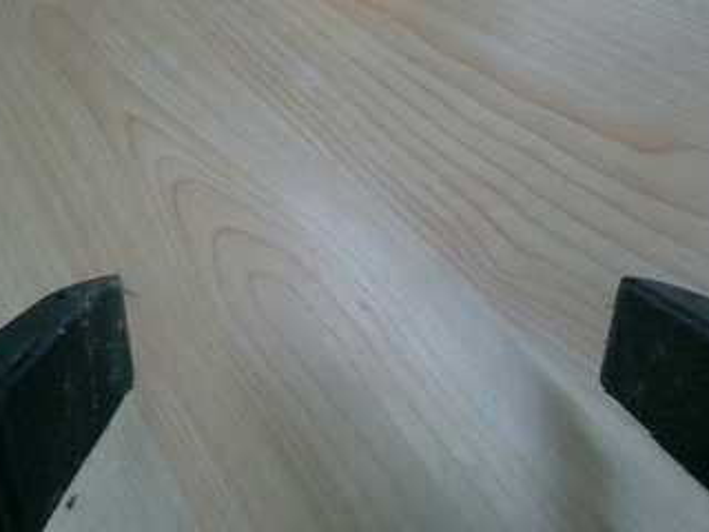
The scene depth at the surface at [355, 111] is 6.8 inches.
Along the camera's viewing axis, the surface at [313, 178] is 6.2 inches out.
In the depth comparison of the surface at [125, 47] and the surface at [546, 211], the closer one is the surface at [546, 211].
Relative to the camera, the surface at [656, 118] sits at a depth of 6.1 inches.
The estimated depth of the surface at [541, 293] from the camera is 5.0 inches.
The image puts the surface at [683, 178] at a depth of 5.6 inches.
